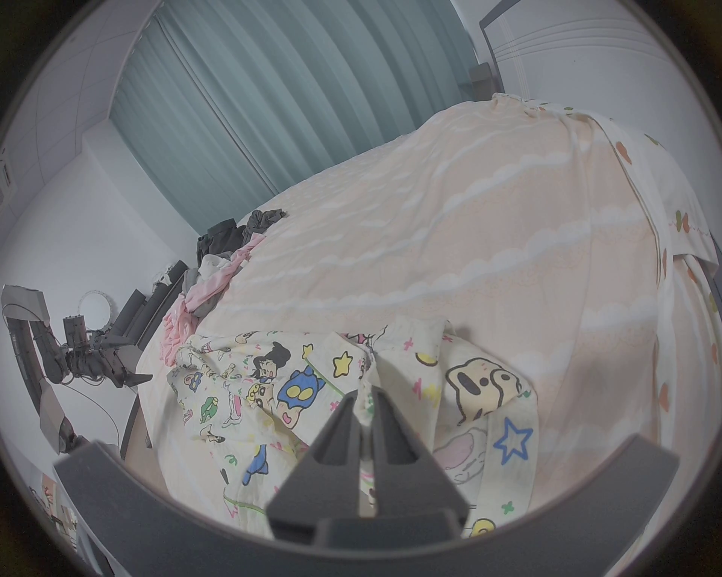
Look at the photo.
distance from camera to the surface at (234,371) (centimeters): 22.2
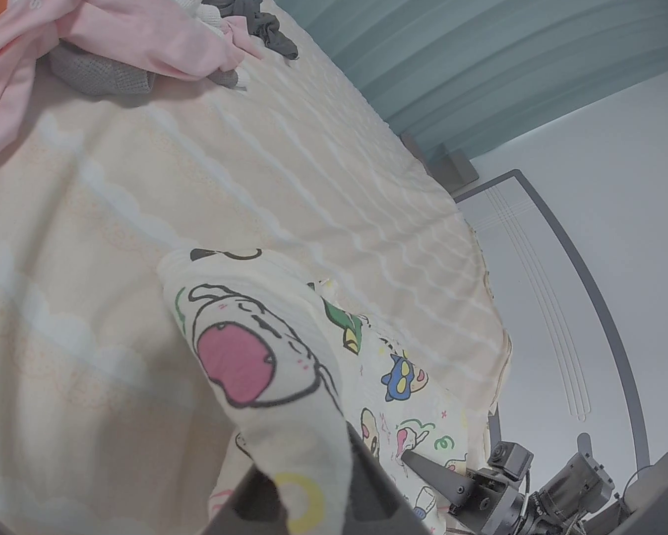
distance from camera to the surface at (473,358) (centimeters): 44.9
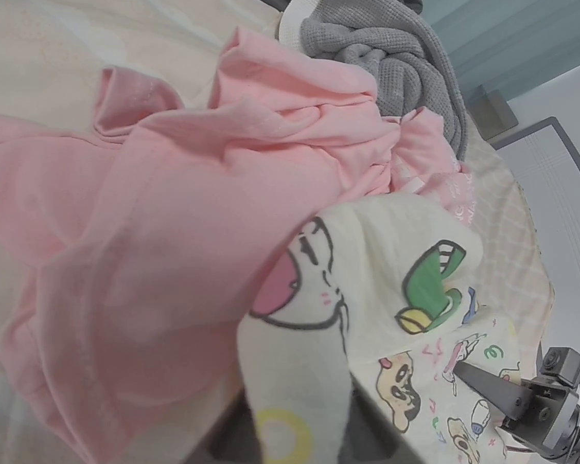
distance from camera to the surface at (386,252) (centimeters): 7.8
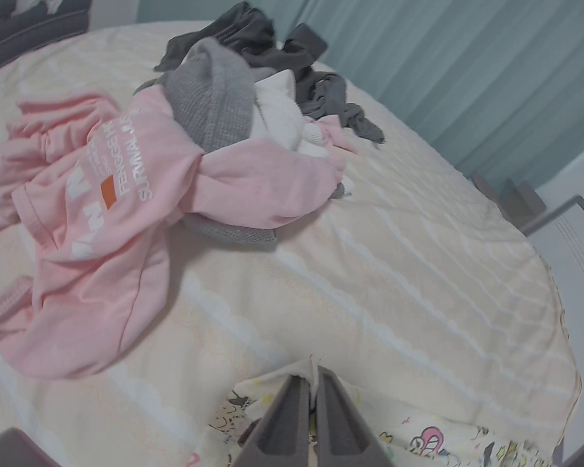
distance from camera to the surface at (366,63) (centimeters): 96.7
